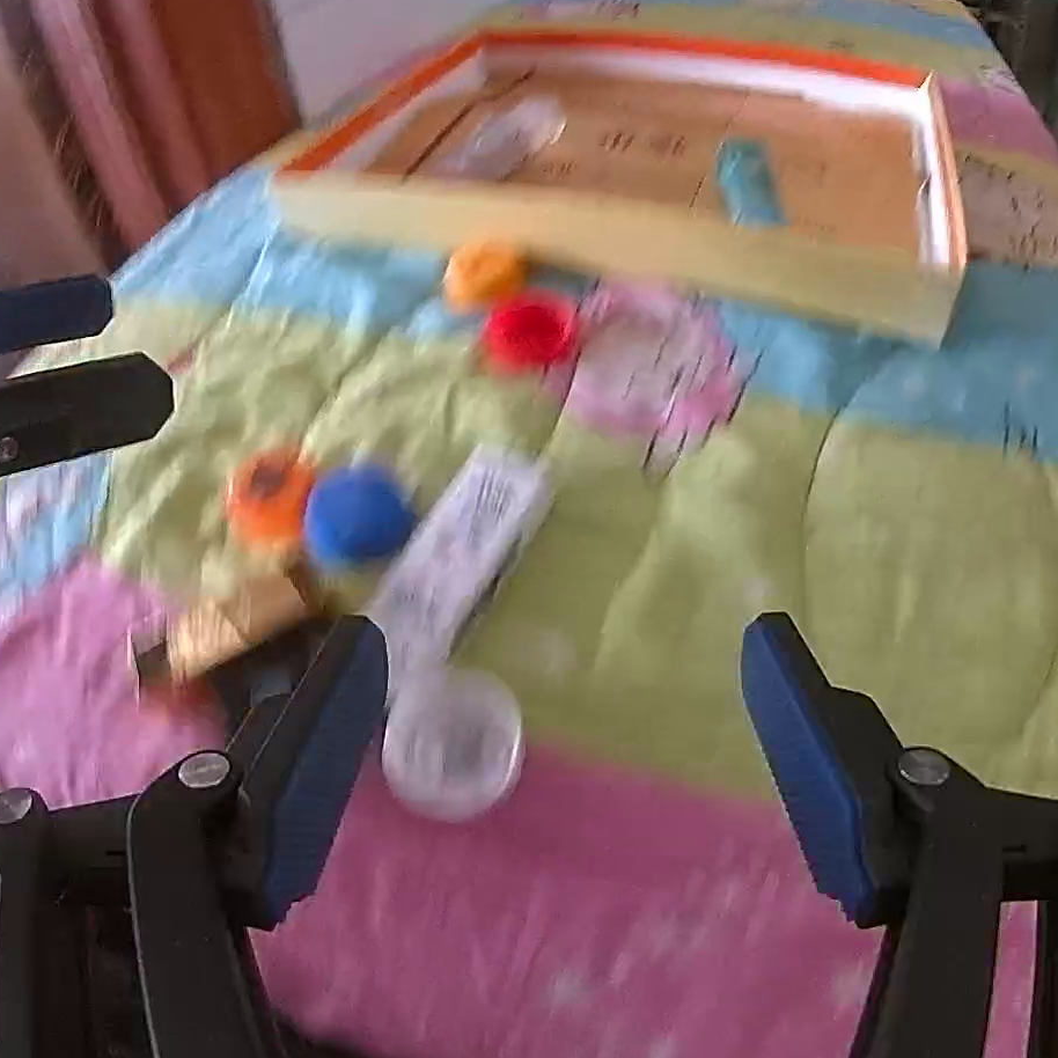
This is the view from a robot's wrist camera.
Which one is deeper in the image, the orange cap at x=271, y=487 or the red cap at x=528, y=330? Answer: red cap
